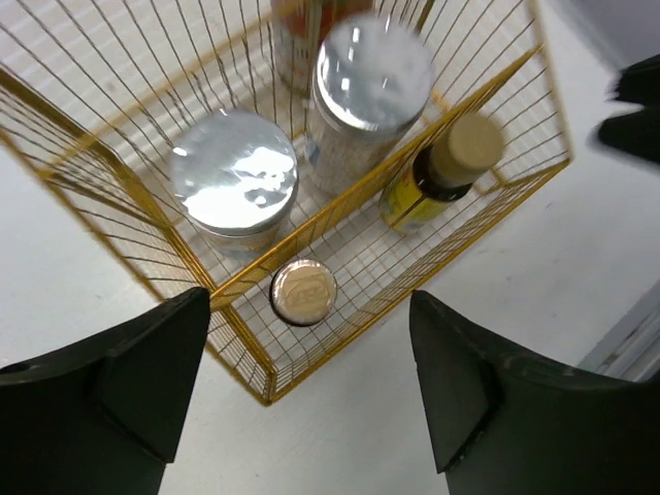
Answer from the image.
how far do the fingers have to go forward to get to the small yellow-labelled bottle
Reply in plain English.
Answer: 7.9 cm forward.
Tell me which way, left or right, the TCP should go for the small yellow-labelled bottle. Reply in plain English.
Answer: That's right.
